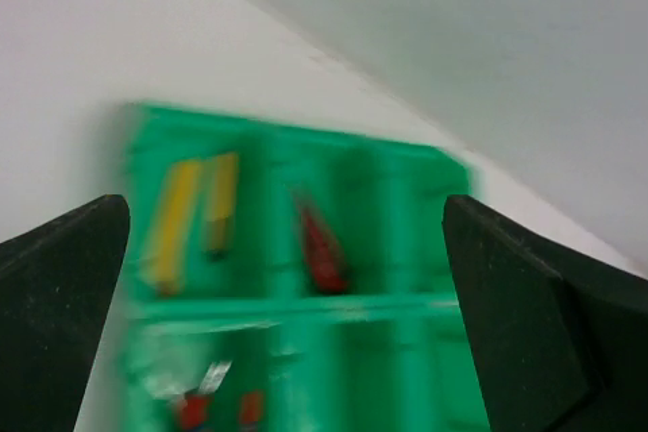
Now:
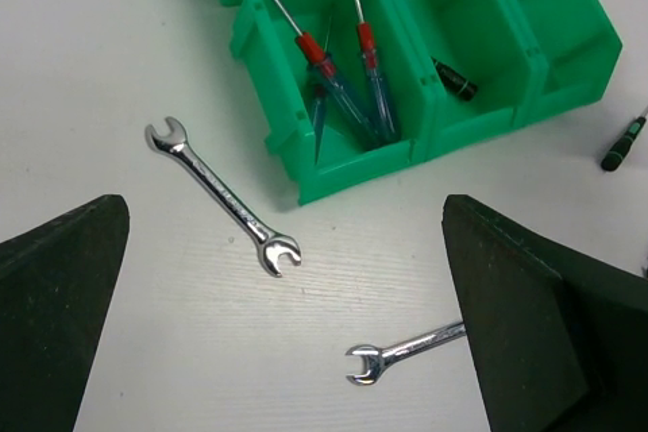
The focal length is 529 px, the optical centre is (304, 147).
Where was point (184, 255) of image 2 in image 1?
out of view
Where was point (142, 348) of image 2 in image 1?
out of view
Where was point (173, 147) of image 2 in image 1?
out of view
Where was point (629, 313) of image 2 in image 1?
on the gripper
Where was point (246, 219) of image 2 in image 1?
out of view
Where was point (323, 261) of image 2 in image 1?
out of view
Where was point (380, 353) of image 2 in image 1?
out of view
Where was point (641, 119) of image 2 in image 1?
out of view
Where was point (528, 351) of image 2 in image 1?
on the gripper
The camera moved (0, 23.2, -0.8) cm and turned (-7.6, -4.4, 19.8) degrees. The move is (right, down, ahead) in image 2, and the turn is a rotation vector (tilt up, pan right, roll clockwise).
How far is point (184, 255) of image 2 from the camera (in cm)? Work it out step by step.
Match in image 1: out of view, so can't triangulate
Depth ≈ 38.9 cm
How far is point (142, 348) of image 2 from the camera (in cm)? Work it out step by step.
Match in image 1: out of view, so can't triangulate
Depth ≈ 36.1 cm
